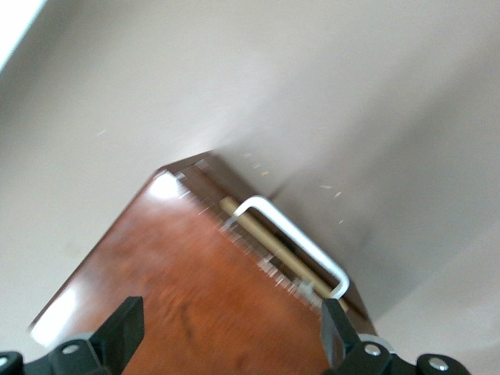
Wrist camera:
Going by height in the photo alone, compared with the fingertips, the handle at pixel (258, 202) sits higher.
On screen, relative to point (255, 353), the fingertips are higher.
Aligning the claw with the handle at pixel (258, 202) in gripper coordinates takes 2 centimetres to the right and 3 centimetres up.
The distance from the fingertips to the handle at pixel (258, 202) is 20 centimetres.
